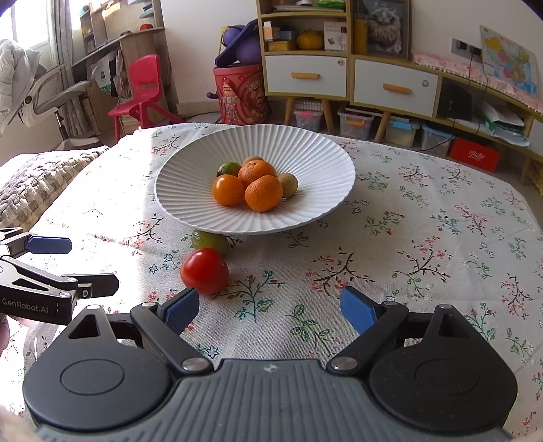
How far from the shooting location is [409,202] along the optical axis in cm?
26.7

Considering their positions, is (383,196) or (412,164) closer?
(383,196)

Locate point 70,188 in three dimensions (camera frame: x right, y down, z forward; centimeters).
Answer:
(-34.7, -7.4, 33.6)

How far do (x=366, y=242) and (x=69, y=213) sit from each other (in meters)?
0.397

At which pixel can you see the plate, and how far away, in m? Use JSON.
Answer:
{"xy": [190, 204], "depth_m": 0.237}

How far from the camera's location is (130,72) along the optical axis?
1145mm

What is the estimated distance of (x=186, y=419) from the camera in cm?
3.7

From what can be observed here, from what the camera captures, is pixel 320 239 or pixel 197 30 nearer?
pixel 320 239

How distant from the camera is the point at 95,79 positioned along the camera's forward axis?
133.7 cm

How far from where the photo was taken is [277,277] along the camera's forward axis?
20.2 centimetres

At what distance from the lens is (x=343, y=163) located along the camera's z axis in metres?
0.259

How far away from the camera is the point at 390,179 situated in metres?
0.301

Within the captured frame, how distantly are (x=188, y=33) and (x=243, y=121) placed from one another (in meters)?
0.764

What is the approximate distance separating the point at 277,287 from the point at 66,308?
6.03 inches

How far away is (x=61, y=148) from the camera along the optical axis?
1.278 metres

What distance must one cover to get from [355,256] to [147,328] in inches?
7.34

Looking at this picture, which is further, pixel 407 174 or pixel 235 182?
pixel 407 174

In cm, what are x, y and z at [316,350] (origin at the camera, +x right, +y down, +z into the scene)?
(3.3, 8.1, 15.8)
